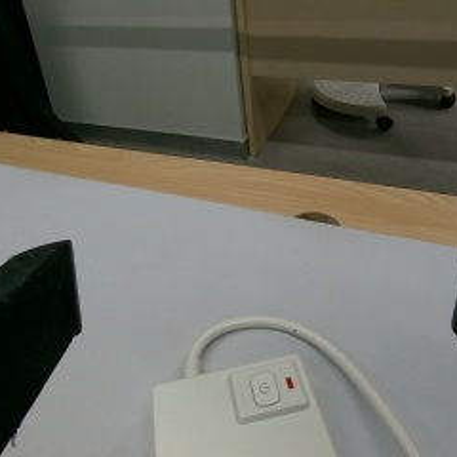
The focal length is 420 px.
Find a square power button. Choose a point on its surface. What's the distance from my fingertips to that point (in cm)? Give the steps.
Where the fingertips would meet: at (262, 252), depth ~ 11.2 cm
Square power button: at (267, 387), depth ~ 21.7 cm
Ahead = object depth - fingertip depth = 21.7 - 11.2 = 10.5 cm
Right of the fingertips ~ 1.1 cm
Down from the fingertips ~ 7.7 cm
Distance = sqrt(ahead**2 + right**2 + down**2) = sqrt(10.5**2 + 1.1**2 + 7.7**2) = 13.1 cm
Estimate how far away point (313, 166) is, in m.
1.536
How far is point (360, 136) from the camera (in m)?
1.669
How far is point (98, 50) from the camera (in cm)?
152.2
